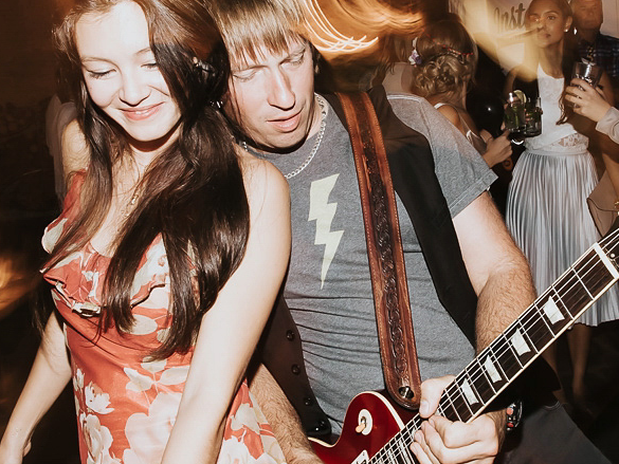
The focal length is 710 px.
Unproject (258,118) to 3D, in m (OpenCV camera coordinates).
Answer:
(-0.11, -0.25, 1.56)

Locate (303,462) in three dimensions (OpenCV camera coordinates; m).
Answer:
(-0.01, 0.48, 1.55)

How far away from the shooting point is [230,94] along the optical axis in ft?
5.06

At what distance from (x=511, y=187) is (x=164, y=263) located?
306cm

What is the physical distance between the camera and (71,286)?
4.47 feet

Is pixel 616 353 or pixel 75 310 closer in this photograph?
pixel 75 310

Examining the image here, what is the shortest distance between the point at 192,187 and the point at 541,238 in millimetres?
2922

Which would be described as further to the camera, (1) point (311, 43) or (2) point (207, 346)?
(1) point (311, 43)

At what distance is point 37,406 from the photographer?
1656mm

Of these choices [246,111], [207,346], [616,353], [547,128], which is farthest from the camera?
[616,353]

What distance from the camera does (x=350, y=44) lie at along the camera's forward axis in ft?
20.5

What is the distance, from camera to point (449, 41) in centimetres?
387

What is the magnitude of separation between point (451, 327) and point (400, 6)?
27.4 feet

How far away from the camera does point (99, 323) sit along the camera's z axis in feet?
4.42

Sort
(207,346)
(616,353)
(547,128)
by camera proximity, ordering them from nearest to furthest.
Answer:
(207,346) < (547,128) < (616,353)

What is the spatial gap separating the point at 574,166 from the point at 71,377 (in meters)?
2.99

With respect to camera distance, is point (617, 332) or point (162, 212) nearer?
point (162, 212)

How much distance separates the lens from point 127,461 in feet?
4.51

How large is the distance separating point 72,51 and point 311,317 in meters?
0.80

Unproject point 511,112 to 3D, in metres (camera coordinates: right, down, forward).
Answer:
(1.08, -0.64, 3.67)

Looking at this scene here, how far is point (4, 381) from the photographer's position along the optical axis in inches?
194

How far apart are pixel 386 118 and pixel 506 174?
405cm

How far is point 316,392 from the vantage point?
69.9 inches
